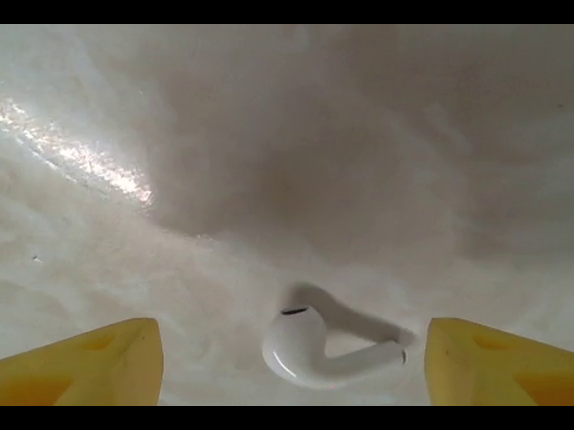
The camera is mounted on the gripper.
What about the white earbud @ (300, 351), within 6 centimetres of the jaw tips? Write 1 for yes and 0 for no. 1
